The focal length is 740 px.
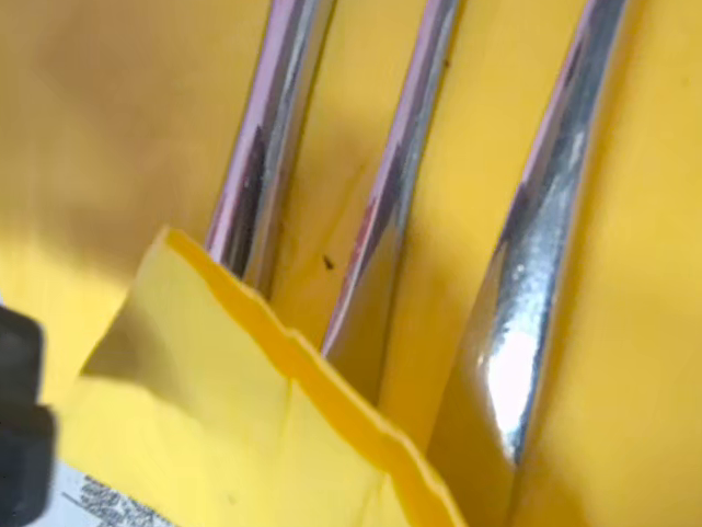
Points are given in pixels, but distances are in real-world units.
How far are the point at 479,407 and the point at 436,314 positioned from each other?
0.045 feet

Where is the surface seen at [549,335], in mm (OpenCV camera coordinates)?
(25, 9, 90)

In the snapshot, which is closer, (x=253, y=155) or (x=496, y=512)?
(x=496, y=512)

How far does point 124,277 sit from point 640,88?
0.320 ft

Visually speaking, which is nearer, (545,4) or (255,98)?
(545,4)

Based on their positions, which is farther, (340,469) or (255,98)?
(255,98)

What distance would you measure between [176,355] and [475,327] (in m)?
0.044

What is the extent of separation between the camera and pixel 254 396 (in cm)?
10.4

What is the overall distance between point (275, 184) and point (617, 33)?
0.187ft

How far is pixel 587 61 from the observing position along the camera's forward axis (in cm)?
8.6

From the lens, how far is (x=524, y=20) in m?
0.094

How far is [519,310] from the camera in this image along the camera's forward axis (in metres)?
0.092

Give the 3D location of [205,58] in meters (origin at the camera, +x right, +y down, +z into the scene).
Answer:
(-0.023, -0.032, 0.129)

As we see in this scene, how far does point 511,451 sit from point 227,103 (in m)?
0.071

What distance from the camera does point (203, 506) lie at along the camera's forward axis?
124mm

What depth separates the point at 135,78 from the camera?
0.139 m

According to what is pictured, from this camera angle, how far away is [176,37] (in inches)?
5.23

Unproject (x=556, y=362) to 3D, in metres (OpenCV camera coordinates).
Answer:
(0.027, 0.012, 0.092)

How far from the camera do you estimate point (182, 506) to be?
129mm

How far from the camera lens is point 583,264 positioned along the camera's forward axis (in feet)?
0.293
